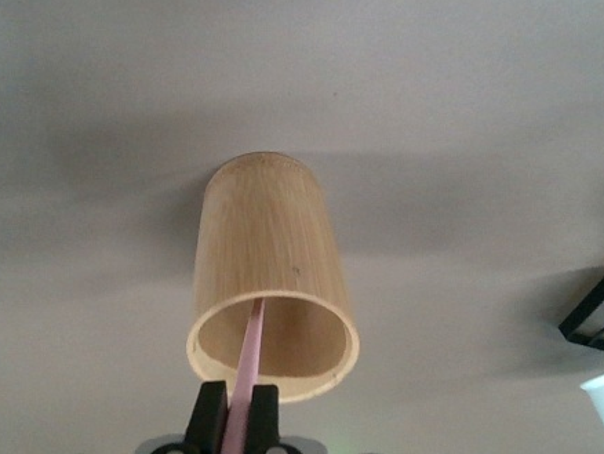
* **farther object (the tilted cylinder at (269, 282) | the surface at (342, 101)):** the surface at (342, 101)
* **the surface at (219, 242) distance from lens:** 0.267 m
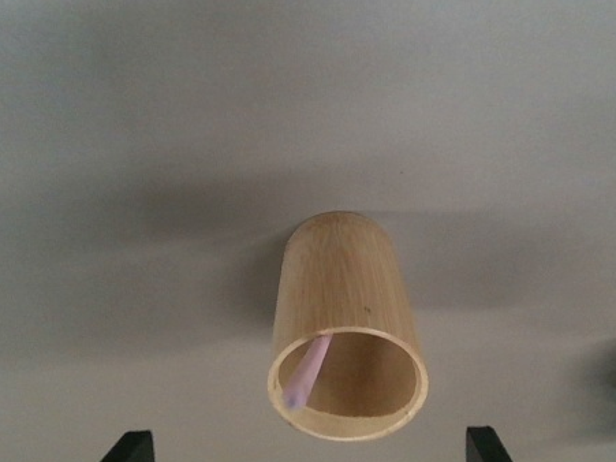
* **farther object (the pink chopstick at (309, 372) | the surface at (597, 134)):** the surface at (597, 134)
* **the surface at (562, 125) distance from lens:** 0.327 m
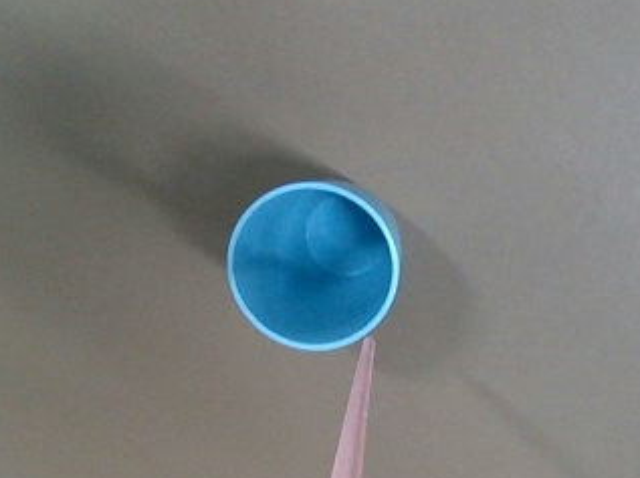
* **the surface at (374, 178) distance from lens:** 0.444 m
